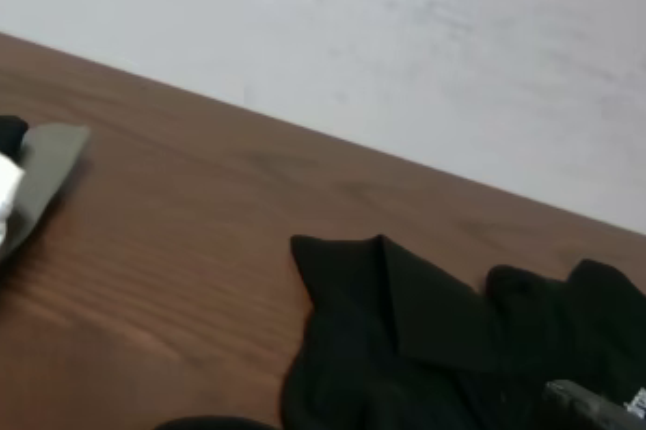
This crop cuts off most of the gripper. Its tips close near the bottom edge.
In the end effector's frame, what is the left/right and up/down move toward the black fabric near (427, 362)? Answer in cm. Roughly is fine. Right 11 centimetres / down 17 centimetres.
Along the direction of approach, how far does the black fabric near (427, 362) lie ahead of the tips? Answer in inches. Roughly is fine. 8 inches.
